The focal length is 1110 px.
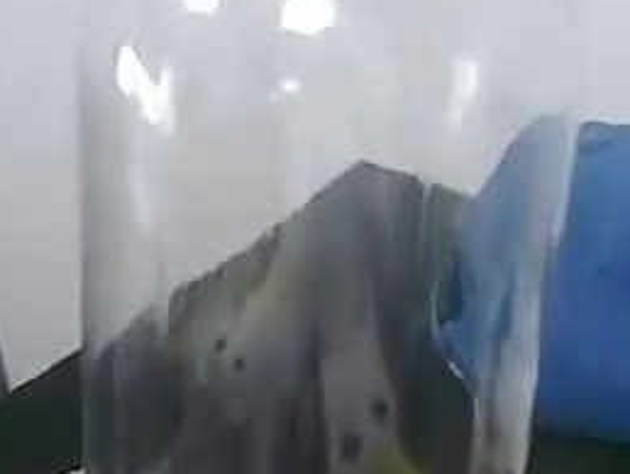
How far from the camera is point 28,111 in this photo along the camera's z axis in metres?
1.003

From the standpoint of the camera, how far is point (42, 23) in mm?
938

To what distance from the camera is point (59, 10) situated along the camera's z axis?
0.918m

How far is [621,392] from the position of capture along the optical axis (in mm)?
493
